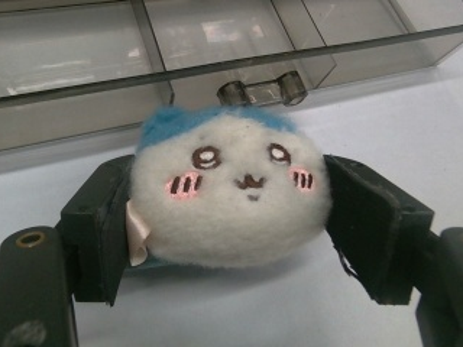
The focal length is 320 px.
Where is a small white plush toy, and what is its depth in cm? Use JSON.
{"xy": [229, 204], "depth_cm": 7.1}
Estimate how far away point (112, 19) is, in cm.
14.7
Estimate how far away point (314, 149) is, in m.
0.09
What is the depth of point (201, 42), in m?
0.15
